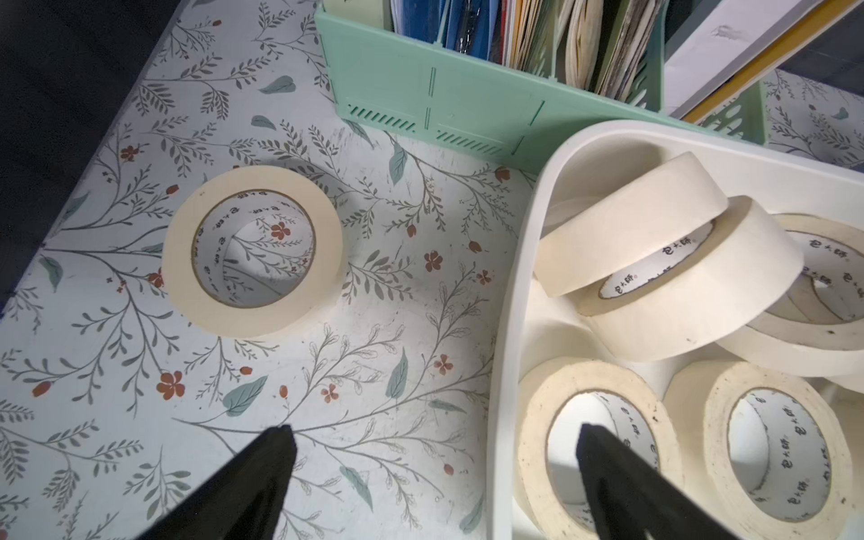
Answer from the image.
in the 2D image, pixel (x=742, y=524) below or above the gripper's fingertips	below
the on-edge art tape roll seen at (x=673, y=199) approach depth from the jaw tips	9.2 cm
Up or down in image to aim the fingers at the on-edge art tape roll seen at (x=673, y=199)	up
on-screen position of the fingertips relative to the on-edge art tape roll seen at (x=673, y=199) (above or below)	below
